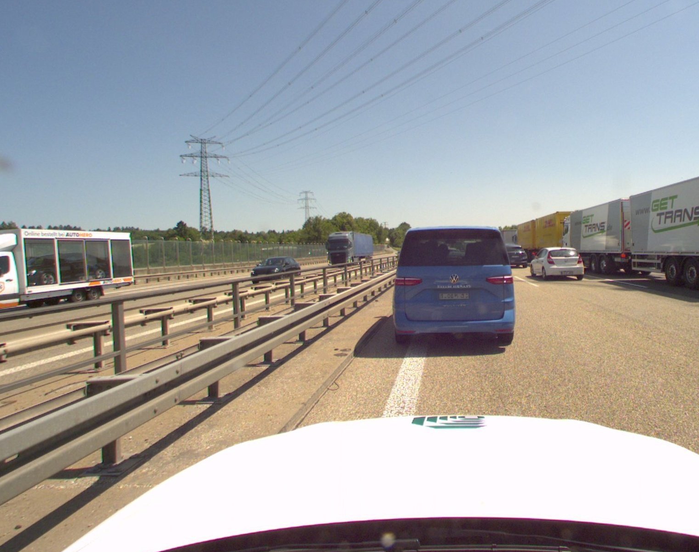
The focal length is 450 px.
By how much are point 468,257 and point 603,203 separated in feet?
59.4

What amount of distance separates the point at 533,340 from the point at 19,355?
651 cm

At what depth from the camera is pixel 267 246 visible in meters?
62.6

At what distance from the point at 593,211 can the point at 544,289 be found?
10.3 m

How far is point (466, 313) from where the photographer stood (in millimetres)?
6260

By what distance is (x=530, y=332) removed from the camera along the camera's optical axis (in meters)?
7.55

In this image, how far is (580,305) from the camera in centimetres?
1041

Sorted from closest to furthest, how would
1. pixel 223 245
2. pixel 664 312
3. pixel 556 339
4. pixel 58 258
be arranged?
pixel 556 339 < pixel 664 312 < pixel 58 258 < pixel 223 245

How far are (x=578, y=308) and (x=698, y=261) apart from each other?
244 inches

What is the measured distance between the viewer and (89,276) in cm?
2189

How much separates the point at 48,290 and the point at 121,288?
3833 mm

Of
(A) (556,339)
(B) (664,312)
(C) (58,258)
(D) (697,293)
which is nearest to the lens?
(A) (556,339)

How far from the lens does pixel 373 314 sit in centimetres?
1012

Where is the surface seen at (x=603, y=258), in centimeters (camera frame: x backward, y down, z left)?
(-2091, -82, -1314)

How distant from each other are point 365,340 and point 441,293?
1697 mm

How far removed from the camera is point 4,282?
1847cm

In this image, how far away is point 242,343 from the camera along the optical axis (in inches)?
178

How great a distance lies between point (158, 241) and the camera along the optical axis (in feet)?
135

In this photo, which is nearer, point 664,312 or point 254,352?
point 254,352

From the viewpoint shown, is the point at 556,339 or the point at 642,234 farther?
the point at 642,234

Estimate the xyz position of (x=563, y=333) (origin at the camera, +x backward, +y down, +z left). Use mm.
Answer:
(-7200, 996, -3700)

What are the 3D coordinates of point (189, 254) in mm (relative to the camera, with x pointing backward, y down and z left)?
(-45134, -2084, 14048)

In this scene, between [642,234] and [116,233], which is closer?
[642,234]
